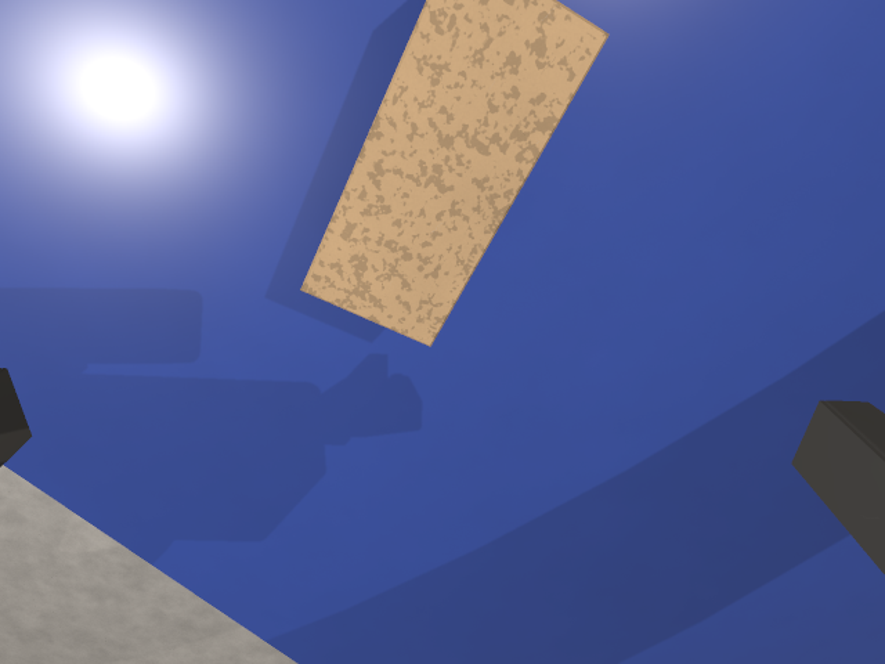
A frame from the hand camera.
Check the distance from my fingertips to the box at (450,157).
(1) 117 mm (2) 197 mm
(1)
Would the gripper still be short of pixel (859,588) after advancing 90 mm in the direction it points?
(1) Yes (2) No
(1)
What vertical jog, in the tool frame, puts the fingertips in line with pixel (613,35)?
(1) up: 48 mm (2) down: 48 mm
(1)
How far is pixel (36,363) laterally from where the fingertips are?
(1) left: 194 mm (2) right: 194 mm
(1)
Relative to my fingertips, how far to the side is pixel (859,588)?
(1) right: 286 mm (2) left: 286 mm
(1)
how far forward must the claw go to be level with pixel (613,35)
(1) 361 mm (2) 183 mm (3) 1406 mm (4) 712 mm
(2)
